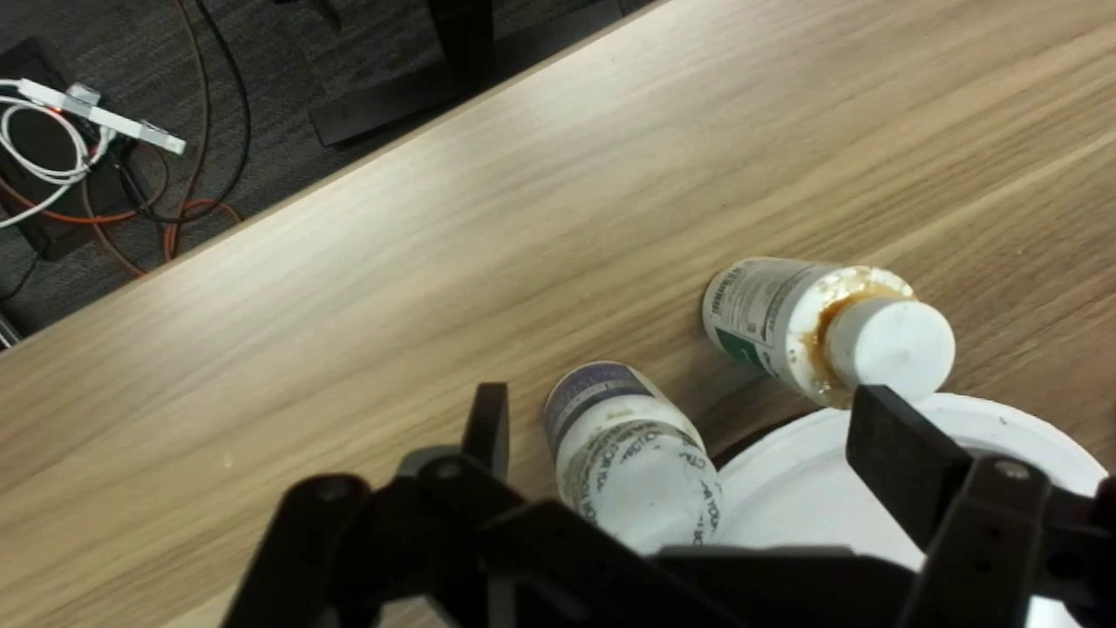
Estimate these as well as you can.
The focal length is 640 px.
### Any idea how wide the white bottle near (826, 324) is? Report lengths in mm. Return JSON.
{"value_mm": 39}

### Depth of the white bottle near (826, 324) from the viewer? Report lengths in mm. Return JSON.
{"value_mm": 175}

